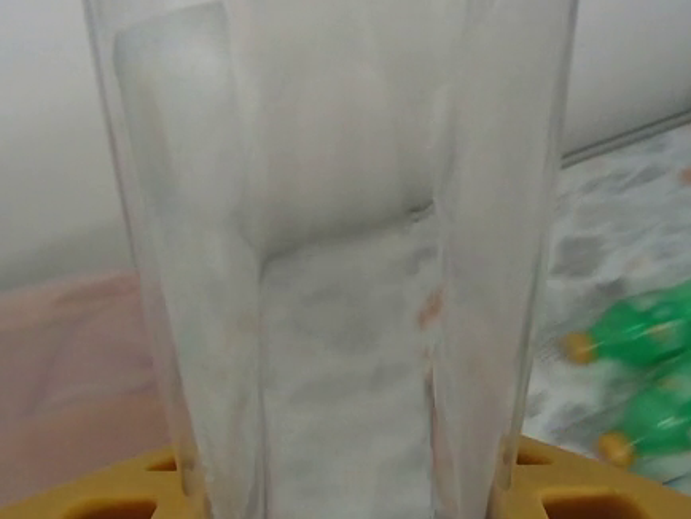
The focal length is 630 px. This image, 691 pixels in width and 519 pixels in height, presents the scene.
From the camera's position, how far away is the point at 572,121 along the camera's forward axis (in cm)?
78.1

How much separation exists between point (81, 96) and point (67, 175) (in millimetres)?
93

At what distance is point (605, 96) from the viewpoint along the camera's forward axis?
77.1 centimetres

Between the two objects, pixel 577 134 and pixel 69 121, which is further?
pixel 577 134

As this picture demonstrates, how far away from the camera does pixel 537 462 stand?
80 mm

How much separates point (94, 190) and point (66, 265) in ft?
0.366

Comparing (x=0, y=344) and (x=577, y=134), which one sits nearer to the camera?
(x=0, y=344)

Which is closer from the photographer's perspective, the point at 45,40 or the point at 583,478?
the point at 583,478

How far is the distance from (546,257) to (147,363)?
1.428ft

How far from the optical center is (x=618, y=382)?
57.3 centimetres

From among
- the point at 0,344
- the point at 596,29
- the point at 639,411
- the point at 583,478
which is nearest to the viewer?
the point at 583,478

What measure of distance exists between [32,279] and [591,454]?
23.49 inches

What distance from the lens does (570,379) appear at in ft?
1.910

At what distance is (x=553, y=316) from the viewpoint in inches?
24.69

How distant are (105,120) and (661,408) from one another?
0.533 meters

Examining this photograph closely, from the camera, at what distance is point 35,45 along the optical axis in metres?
0.517

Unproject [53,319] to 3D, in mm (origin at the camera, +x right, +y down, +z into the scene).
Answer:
(-163, 33, 348)

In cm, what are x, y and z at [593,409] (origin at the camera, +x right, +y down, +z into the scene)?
(21.8, 13.2, 56.0)

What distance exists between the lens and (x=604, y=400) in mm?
564

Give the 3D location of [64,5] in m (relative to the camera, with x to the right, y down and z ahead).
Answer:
(-0.232, -0.210, 0.501)

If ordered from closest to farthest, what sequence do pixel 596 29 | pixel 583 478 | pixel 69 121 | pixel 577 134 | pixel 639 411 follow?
pixel 583 478, pixel 639 411, pixel 69 121, pixel 596 29, pixel 577 134

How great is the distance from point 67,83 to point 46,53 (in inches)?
1.29

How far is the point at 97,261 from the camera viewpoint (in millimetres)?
709
